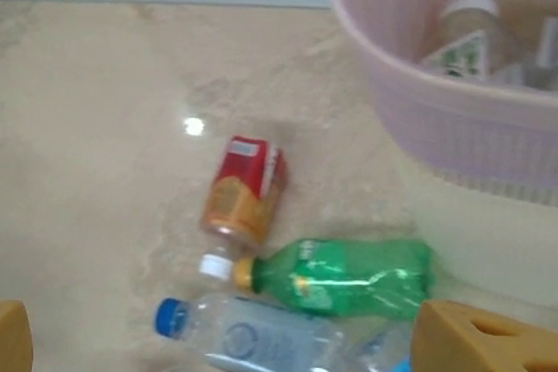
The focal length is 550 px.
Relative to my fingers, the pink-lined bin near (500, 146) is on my right.
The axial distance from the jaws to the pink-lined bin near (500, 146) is 123 mm.
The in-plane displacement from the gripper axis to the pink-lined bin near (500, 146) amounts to 111 mm right and 31 mm down.
